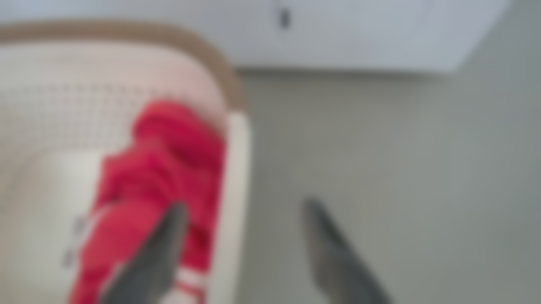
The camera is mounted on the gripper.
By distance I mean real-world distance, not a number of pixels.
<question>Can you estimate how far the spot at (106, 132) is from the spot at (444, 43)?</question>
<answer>The distance is about 29.8 cm.</answer>
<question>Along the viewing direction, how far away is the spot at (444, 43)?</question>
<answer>23.7 cm from the camera.</answer>
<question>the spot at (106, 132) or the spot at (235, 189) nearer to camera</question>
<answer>The spot at (235, 189), by the look of it.</answer>
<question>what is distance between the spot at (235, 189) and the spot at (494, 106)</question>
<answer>Around 27.9 cm, point to point.</answer>
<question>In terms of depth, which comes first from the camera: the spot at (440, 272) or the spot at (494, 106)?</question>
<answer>The nearer one is the spot at (440, 272).</answer>
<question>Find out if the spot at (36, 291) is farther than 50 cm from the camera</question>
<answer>No.</answer>
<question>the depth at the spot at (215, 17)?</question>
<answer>The spot at (215, 17) sits about 22.0 cm away.</answer>
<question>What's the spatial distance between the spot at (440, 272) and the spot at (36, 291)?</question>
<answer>approx 35.2 cm</answer>
